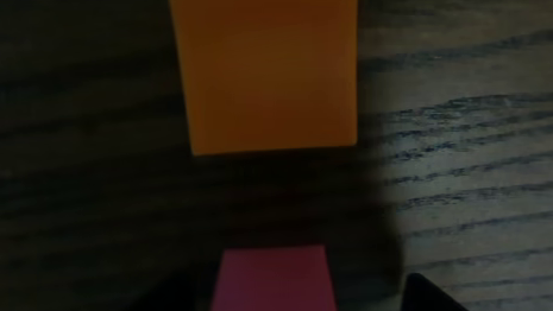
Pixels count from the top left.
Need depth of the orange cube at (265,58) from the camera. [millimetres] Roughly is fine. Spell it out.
Fifty-four millimetres.
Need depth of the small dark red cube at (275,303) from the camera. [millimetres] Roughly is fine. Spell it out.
Seventy-eight millimetres.
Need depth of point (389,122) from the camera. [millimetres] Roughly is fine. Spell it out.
Eighty-five millimetres.
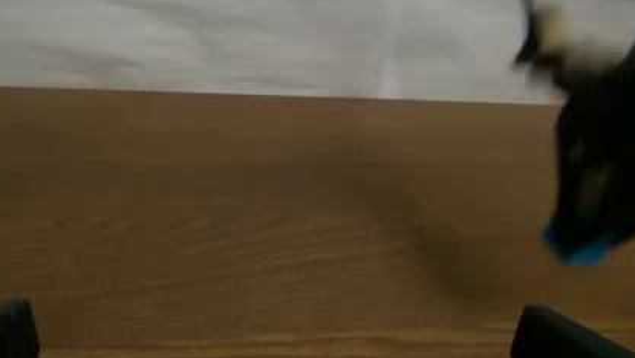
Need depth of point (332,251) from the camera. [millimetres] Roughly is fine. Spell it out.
Three hundred ninety-nine millimetres.
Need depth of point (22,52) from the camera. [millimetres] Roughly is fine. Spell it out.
Five hundred forty-two millimetres.
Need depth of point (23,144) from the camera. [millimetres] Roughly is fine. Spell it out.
Four hundred fifty-nine millimetres.
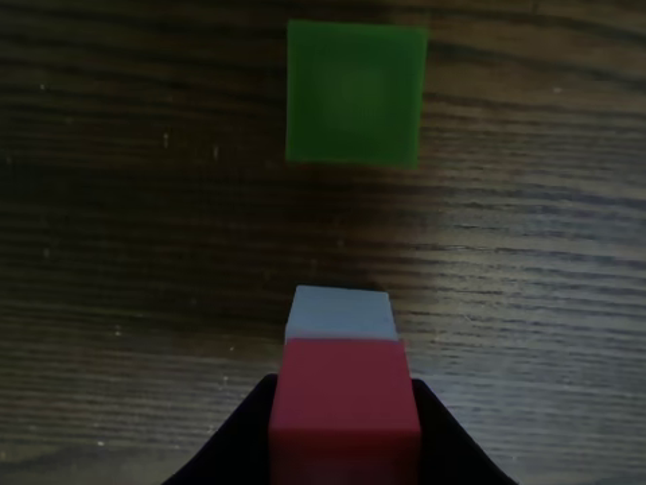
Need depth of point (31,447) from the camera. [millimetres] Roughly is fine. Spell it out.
One hundred forty-two millimetres.
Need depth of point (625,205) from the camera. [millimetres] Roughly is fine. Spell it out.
One hundred twelve millimetres.
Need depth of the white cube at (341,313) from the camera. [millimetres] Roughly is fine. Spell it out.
One hundred seven millimetres.
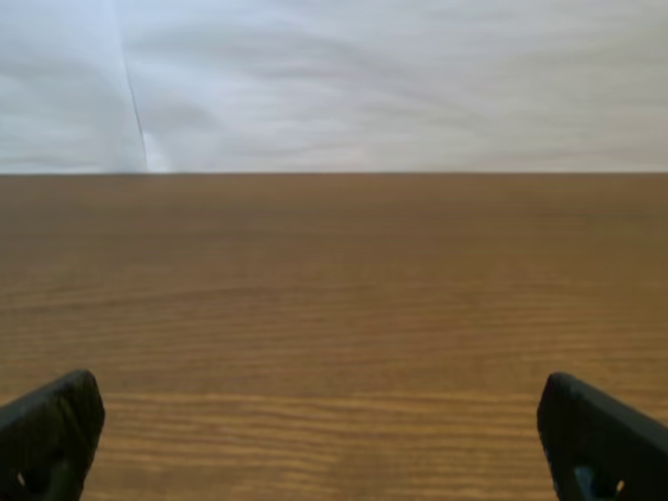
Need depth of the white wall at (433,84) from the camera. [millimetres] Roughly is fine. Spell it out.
Five hundred seventy-four millimetres.
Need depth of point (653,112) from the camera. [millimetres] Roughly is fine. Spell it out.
Six hundred four millimetres.
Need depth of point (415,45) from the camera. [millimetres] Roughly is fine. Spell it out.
Five hundred forty-eight millimetres.
